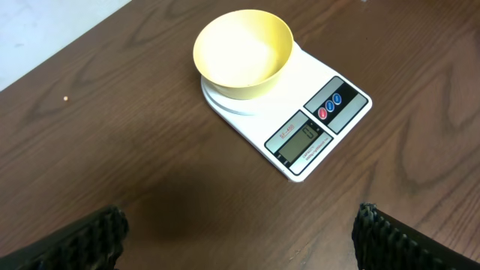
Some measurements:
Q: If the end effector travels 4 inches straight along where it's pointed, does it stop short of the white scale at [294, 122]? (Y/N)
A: Y
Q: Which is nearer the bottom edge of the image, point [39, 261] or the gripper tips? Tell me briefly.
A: Point [39, 261] is closer to the bottom edge than the gripper tips.
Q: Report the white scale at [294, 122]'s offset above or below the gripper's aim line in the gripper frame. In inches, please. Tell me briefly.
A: Shift 1.9 inches down.
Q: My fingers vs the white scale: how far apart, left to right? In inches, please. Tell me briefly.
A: Maybe 2.6 inches to the right.
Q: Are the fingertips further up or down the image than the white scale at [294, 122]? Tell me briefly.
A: The fingertips are further down in the image.
